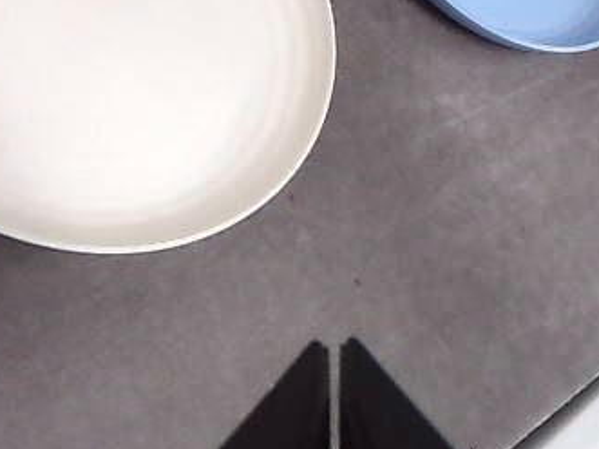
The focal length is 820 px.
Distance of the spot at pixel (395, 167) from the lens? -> Estimated at 39.1cm.
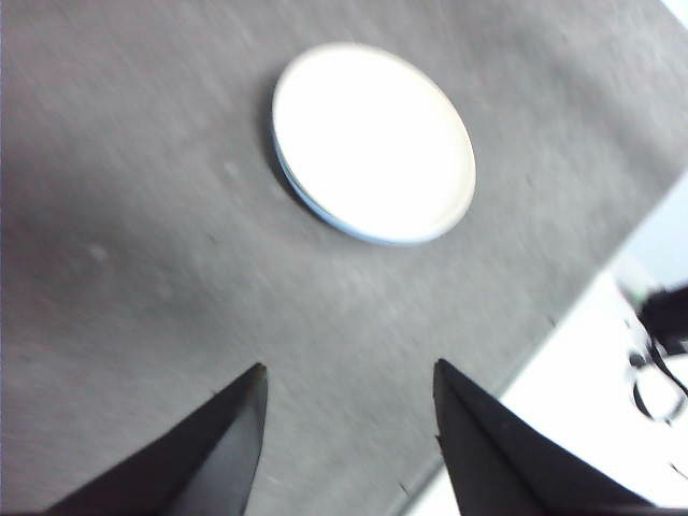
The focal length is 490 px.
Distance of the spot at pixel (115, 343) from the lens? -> Estimated at 33.5cm.
